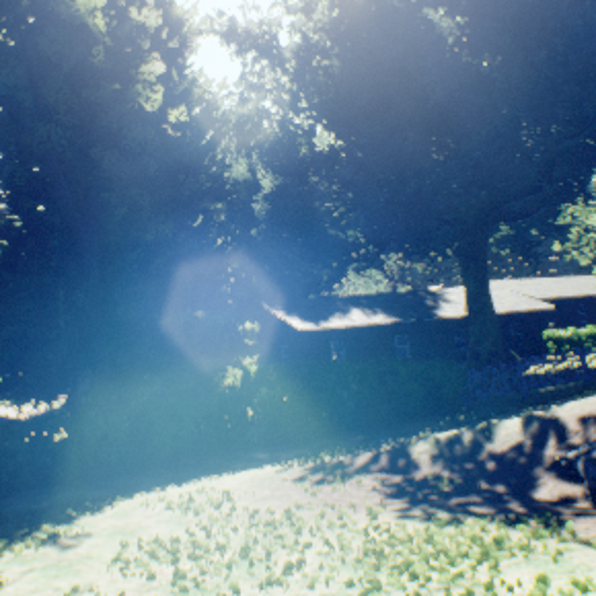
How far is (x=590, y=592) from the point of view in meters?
6.86

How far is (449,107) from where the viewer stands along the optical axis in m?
36.9

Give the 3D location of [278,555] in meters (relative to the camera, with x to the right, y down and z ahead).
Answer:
(-0.29, 2.96, 8.43)

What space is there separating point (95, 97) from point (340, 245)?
24450mm

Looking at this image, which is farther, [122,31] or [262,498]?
[122,31]

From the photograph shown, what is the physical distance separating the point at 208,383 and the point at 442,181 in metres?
18.8

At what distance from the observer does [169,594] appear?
24.3 ft

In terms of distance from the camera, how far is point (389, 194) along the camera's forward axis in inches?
1586

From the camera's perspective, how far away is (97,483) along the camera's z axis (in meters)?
18.1

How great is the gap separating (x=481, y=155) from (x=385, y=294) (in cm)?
1608

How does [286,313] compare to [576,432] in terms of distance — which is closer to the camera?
[576,432]

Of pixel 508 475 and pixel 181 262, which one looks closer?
pixel 508 475

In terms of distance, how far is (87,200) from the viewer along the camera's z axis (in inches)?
1000

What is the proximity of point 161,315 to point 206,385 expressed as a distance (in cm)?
565

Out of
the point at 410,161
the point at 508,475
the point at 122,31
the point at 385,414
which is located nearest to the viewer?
the point at 508,475

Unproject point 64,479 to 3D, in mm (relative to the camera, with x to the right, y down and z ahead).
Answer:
(-6595, 4916, 18831)

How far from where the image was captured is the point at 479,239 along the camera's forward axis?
42.2 meters

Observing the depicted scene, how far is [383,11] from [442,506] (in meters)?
31.7

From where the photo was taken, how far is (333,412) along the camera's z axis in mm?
23546

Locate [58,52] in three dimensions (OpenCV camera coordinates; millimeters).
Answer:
(-7414, -7613, 18751)

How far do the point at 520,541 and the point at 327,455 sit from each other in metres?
6.66

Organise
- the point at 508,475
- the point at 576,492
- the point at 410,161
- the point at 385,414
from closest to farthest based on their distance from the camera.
the point at 576,492 < the point at 508,475 < the point at 385,414 < the point at 410,161

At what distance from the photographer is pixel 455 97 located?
37.1 meters
